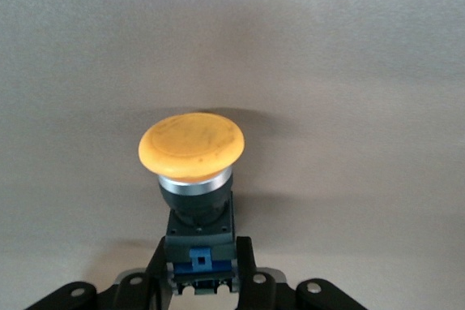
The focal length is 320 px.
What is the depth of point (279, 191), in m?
0.156
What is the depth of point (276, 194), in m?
0.157
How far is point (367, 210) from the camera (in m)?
0.159
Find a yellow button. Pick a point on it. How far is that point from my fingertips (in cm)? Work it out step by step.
Where the fingertips would meet: pixel (206, 254), depth ~ 16.4 cm
Yellow button: pixel (188, 148), depth ~ 11.4 cm
Forward = object depth - fingertip depth = 11.4 - 16.4 = -5.0 cm
Right of the fingertips ~ -0.3 cm
Down from the fingertips ~ -5.8 cm
Straight-line distance = sqrt(forward**2 + right**2 + down**2) = sqrt((-5.0)**2 + (-0.3)**2 + (-5.8)**2) = 7.7 cm
